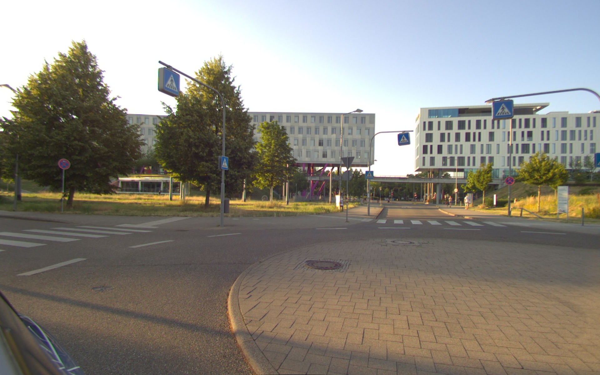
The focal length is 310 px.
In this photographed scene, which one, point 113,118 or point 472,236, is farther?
point 113,118

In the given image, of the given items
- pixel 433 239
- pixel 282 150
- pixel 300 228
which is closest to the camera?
pixel 433 239

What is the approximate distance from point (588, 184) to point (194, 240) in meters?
83.7

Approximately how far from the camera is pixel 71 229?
42.1 feet

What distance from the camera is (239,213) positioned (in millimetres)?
20740

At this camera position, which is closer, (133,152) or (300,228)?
(300,228)

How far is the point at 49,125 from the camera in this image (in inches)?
791

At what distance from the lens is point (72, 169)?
811 inches

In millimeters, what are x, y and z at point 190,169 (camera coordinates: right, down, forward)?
(-7092, -1088, 21111)

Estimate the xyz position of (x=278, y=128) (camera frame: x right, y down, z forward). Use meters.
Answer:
(-1.63, -5.59, 31.17)

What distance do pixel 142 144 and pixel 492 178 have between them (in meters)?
37.5

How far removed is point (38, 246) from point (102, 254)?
256 centimetres

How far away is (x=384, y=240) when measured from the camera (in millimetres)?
9798

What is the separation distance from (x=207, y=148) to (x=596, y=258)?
21.2 m

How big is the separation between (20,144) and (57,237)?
39.9 feet

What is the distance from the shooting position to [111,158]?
21.0 m

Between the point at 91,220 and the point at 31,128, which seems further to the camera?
the point at 31,128

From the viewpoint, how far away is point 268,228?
14403 mm

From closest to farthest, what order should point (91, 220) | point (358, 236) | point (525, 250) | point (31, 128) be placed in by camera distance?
point (525, 250) < point (358, 236) < point (91, 220) < point (31, 128)

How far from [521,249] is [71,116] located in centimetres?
2335

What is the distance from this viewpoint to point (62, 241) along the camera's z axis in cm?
945

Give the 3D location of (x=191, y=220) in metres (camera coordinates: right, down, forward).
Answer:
(-5.57, 1.75, 16.75)

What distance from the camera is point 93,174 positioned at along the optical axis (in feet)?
79.4
